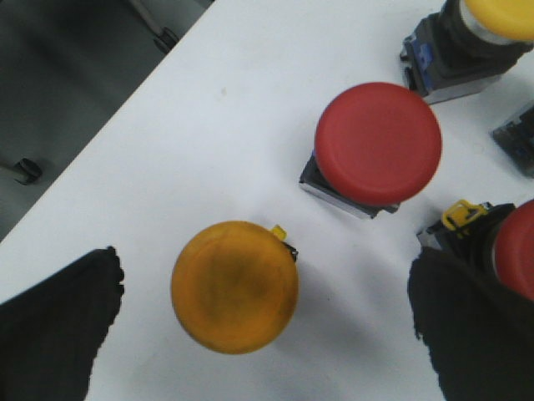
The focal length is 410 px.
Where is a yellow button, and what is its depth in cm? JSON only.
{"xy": [234, 286], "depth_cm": 11.9}
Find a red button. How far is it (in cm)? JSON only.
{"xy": [377, 135], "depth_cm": 12.4}
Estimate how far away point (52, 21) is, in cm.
102.6
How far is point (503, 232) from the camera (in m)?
0.121
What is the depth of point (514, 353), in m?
0.067
